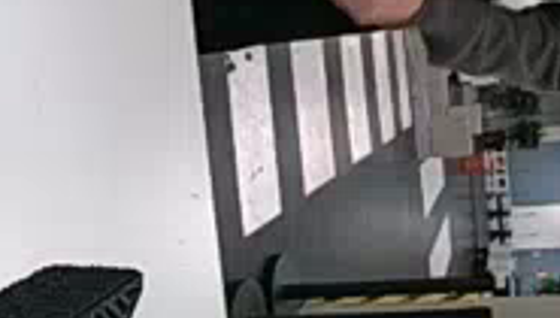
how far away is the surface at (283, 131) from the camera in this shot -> ~298.8 centimetres
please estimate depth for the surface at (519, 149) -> ~1233.0 centimetres
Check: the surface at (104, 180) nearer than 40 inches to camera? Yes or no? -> Yes
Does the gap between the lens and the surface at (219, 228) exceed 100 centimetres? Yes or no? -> Yes
